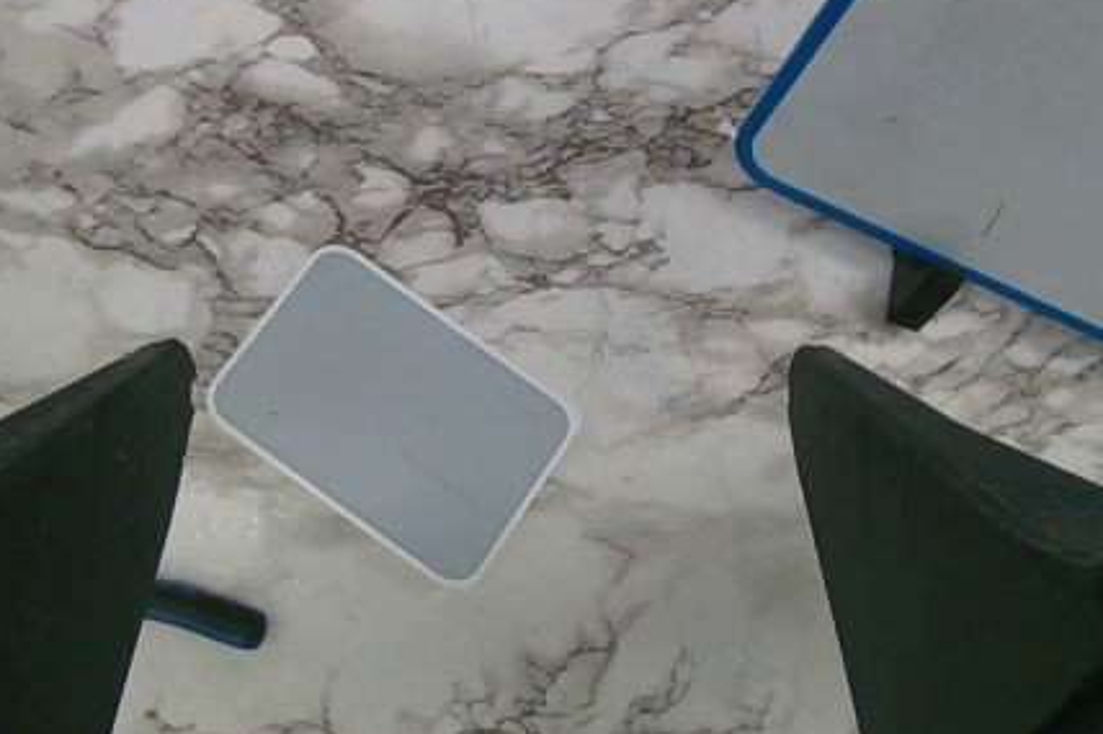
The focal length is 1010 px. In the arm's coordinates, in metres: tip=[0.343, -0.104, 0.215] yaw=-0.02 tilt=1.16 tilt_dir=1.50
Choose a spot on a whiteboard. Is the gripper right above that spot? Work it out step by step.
Whiteboard: at (1068, 86)
Where the gripper would land: (442, 460)
Offset right in the image ~ 0.169 m
Offset up in the image ~ 0.096 m
Image right, in the arm's axes = (cos(yaw), sin(yaw)) = (cos(-0.02), sin(-0.02)) = (1.000, -0.020)
Image up, in the arm's axes = (-sin(yaw), cos(yaw)) = (0.020, 1.000)
Move = offset right * image right + offset up * image up = 0.169 * (1.000, -0.020) + 0.096 * (0.020, 1.000) = (0.171, 0.093) m
New position = tip + move = (0.343, -0.104) + (0.171, 0.093) = (0.514, -0.011) m
Length of the move = sqrt(0.171**2 + 0.093**2) = 0.195 m
Lined up (within 0.02 m)? 0.195 >= 0.02, so no
